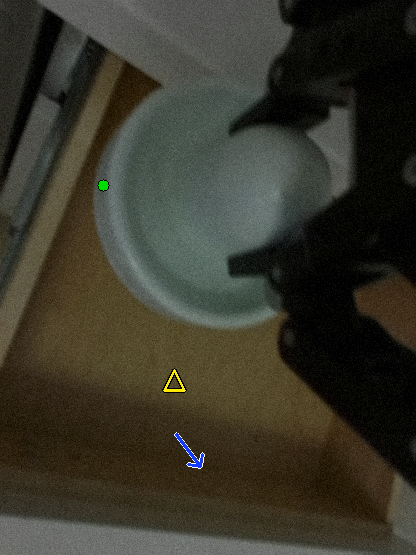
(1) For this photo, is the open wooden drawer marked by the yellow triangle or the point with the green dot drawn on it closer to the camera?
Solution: the point with the green dot drawn on it
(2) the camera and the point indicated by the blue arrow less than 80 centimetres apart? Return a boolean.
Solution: true
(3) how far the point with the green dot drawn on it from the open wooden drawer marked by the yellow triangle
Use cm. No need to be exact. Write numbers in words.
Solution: twenty-eight centimetres
